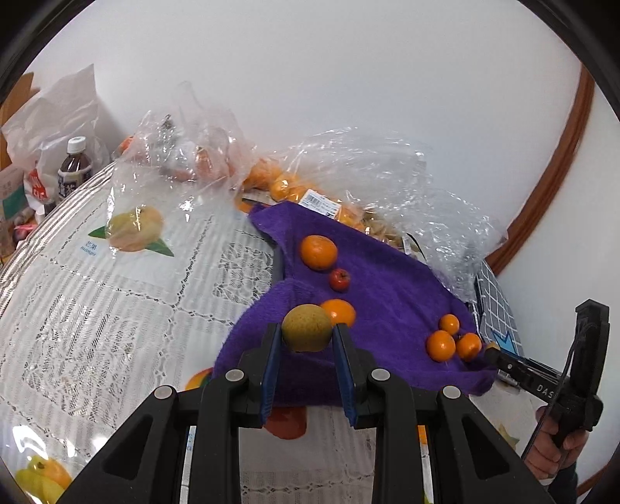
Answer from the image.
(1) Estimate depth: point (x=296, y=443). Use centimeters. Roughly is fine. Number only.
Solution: 12
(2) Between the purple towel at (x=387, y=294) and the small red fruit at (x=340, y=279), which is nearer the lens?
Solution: small red fruit
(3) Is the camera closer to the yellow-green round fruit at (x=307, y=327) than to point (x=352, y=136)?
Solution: yep
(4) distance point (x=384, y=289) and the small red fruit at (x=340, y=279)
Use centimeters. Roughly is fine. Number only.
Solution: 10
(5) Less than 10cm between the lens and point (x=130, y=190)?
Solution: nope
